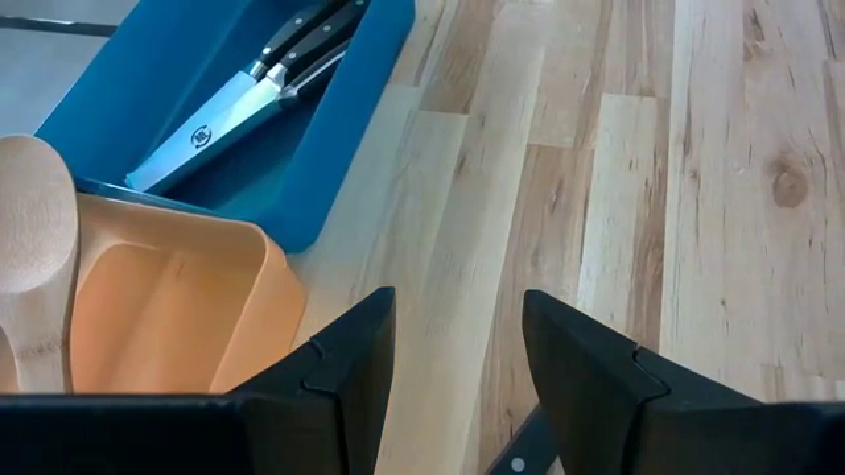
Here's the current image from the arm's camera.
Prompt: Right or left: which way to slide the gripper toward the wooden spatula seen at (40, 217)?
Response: Looks like left.

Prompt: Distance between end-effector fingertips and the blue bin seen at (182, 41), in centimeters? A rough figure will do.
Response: Close to 38 cm.

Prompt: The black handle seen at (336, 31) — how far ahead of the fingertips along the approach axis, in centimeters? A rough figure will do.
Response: 28 cm from the fingertips.

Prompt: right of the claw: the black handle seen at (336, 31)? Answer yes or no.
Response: No

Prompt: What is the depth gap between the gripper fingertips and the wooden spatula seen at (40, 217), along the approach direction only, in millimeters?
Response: Estimated 124 mm.

